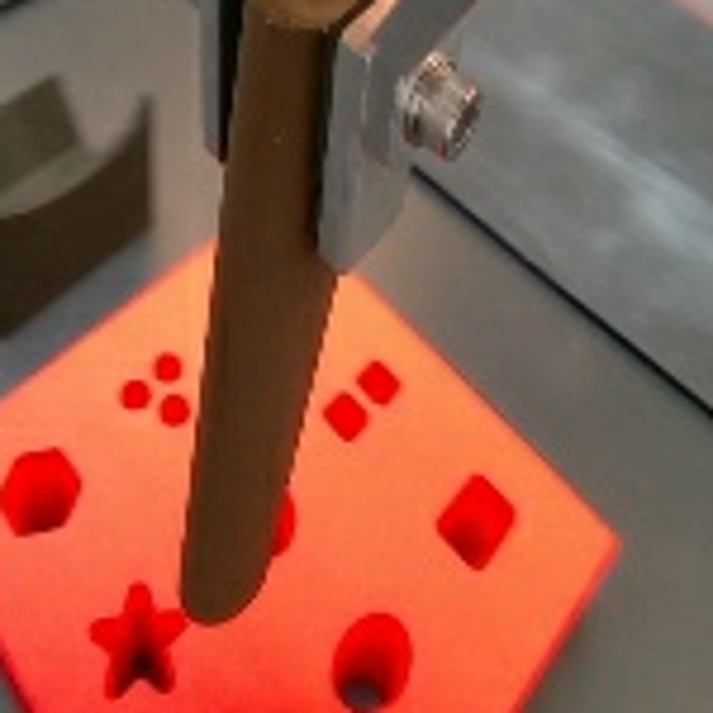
Query: Estimate the distance from the camera to the long dark-brown peg at (268, 287). Answer in cm.
Result: Around 15.7 cm.
Query: How far into the scene is the surface at (568, 644), counting from the camera? Answer in cm.
Result: I'd estimate 38.4 cm.
Query: how far past the surface at (349, 610) is the surface at (35, 187), depth-wise
Answer in cm.
Result: The surface at (35, 187) is farther by 15.2 cm.
Query: Which is farther out, the surface at (425, 68) or the surface at (601, 606)?
Result: Farther: the surface at (601, 606)
Query: Work out how far the surface at (35, 187) is from the long dark-brown peg at (268, 287). Answer in cm.
Result: Roughly 37.2 cm in a straight line.
Query: How far back from the lens is the surface at (563, 568)? Answer in cm.
Result: The surface at (563, 568) sits about 34.6 cm away.
Query: So is the surface at (615, 240) further from the camera than 100 cm, would you say? True or false?
Result: false
Query: How distant is the surface at (615, 240) from the surface at (568, 644)? Answer in cm.
Result: Approximately 20.8 cm.
